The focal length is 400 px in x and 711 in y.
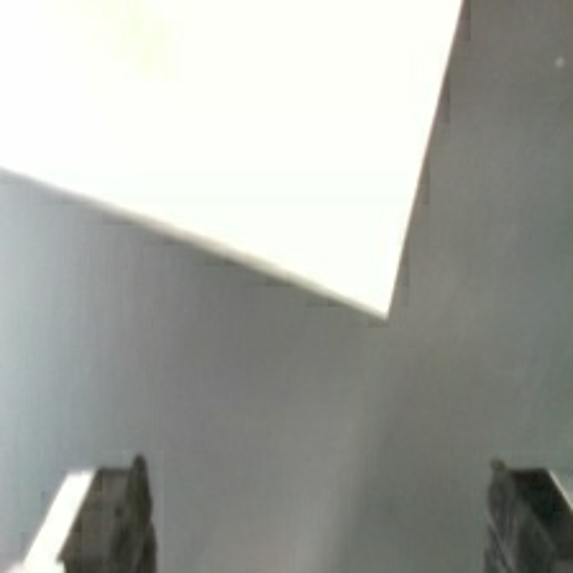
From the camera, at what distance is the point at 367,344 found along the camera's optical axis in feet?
0.478

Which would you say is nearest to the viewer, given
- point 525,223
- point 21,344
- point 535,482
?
point 535,482

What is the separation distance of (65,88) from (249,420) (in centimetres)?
8.1

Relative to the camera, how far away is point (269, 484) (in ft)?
0.494

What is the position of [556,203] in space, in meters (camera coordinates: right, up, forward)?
(0.096, 0.016, 0.147)

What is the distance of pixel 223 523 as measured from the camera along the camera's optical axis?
0.494 ft

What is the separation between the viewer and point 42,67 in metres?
0.110

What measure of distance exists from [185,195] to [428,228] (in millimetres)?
82

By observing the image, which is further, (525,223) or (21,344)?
(525,223)

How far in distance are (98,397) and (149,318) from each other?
0.075 feet

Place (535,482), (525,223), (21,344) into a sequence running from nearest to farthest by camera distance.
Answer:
1. (535,482)
2. (21,344)
3. (525,223)

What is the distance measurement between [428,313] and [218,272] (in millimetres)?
76

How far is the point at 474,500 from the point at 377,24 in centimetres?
11.8

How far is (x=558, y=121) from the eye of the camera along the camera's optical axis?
0.140 m

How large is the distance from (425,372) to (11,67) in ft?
0.470

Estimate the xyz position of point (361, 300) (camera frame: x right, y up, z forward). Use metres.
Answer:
(0.025, -0.004, 0.142)

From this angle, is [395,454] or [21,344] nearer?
[21,344]

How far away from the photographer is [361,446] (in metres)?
0.154

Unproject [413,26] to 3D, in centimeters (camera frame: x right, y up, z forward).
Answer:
(3.8, 4.4, 12.5)

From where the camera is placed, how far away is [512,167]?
14.1 centimetres

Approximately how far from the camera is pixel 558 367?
0.535ft

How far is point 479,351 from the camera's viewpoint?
0.155 meters

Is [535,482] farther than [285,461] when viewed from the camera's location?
No
